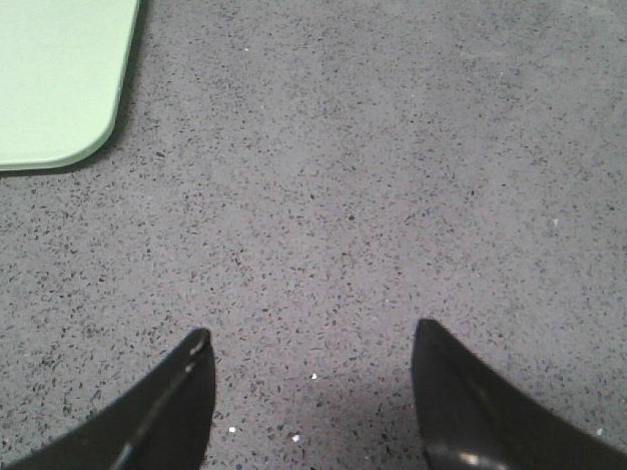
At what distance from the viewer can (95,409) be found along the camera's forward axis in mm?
224

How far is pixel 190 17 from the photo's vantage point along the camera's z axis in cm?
38.4

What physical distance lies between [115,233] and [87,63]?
150 millimetres

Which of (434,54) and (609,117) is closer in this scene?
(609,117)

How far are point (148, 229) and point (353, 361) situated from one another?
5.25 inches

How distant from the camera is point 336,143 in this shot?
0.312 m

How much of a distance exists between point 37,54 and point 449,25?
1.001 ft

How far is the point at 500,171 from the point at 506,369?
0.400 feet

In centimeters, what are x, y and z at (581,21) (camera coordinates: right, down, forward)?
(20.6, -16.4, 38.1)

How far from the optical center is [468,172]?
299mm

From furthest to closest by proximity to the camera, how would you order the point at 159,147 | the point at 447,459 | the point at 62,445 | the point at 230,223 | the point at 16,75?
the point at 16,75 > the point at 159,147 > the point at 230,223 > the point at 447,459 > the point at 62,445

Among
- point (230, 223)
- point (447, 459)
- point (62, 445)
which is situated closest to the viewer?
point (62, 445)

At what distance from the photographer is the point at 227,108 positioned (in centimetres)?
32.9

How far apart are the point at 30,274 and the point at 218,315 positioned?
104 millimetres

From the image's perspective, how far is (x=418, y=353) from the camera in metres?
0.108

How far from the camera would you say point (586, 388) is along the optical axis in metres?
0.229

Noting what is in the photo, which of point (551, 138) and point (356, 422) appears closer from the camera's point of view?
point (356, 422)

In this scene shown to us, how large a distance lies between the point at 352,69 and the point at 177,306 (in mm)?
208

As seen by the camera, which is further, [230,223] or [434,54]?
[434,54]

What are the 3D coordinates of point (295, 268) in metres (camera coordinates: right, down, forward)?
(-0.009, 0.018, 0.263)

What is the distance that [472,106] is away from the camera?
0.330 m

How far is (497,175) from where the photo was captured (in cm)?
29.7

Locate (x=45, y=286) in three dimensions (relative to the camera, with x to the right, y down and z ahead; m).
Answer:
(-0.138, 0.026, 0.256)
